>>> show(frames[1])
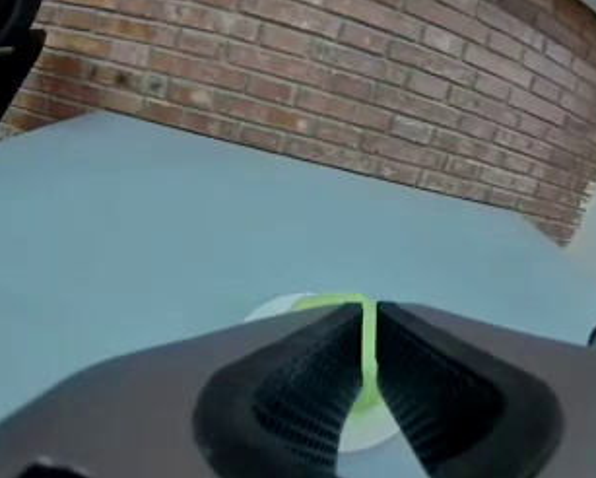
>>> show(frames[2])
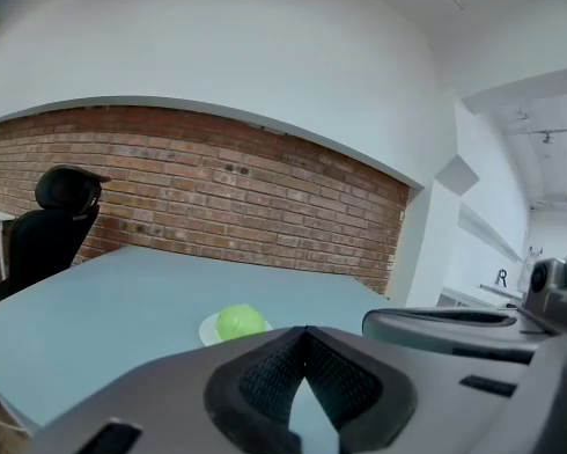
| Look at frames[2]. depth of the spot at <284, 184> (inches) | 33.2 |
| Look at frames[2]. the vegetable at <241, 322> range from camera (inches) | 11.2 |
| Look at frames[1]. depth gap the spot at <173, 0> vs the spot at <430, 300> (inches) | 6.1 |
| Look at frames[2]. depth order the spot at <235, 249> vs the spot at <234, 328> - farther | spot at <235, 249> |
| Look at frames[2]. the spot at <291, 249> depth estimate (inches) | 34.3 |
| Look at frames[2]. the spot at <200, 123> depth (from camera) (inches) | 29.0 |
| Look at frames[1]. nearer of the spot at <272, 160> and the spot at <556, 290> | spot at <556, 290> |
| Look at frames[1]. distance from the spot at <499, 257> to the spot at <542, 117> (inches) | 18.9 |
